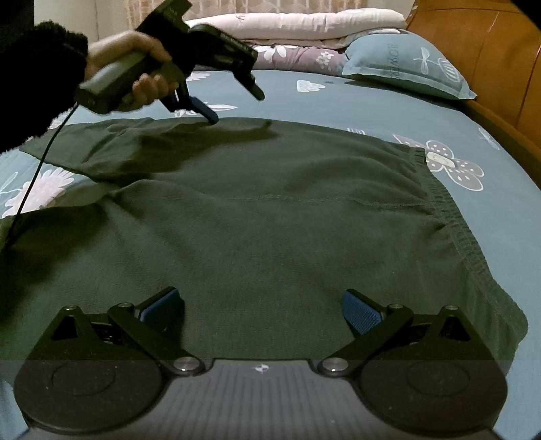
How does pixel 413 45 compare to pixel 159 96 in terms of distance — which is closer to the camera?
pixel 159 96

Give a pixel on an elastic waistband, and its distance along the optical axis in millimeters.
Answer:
(453, 223), 171 millimeters

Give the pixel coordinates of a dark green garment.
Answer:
(270, 210)

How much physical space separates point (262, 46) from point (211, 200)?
0.79m

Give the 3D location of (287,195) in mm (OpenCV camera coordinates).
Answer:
(20, -30, 201)

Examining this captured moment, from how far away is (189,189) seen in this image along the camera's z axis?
20.2 cm

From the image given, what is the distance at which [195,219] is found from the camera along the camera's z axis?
0.18 metres

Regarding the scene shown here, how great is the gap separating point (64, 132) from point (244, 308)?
54.9 centimetres

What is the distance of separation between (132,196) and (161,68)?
0.14 meters

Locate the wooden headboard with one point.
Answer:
(490, 68)

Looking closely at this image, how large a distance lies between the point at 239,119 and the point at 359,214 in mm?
235

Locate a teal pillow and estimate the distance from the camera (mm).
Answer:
[405, 64], 510 mm

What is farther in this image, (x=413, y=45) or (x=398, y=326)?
(x=413, y=45)

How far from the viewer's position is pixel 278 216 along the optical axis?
7.24 inches

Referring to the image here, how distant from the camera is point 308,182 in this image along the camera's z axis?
0.21 m

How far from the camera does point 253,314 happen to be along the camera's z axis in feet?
0.43

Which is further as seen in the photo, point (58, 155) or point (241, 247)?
point (58, 155)

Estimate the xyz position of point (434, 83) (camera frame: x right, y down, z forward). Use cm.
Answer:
(50.2, -43.7, 50.9)

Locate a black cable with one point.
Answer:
(32, 182)

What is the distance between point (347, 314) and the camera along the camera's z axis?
122 millimetres

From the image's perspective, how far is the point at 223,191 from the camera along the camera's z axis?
207mm

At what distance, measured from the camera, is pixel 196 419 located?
1.53 inches
